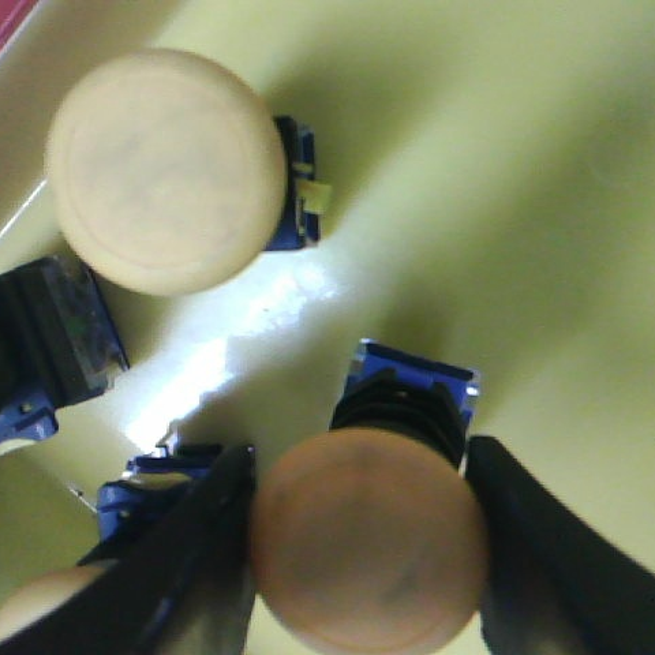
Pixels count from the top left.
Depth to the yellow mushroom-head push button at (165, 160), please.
Around 10.9 cm.
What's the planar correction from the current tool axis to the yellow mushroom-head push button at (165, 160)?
3.4 cm to the left and 5.5 cm up to line up with the yellow mushroom-head push button at (165, 160).
